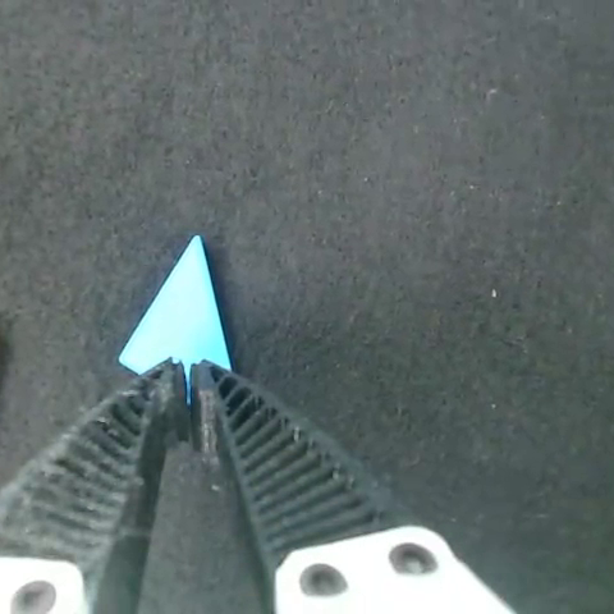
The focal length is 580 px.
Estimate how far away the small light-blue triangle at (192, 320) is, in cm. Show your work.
Real size ≈ 2.0 cm
Endpoints: (155, 297), (226, 341)
Size in the image = √((226 - 155)² + (341 - 297)²) = 84 px
Depth = focal length · real size / size in the image = 580 · 2.0 / 84 = 13.8 cm
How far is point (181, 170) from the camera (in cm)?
14.4
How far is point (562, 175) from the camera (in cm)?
15.1
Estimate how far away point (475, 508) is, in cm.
15.0
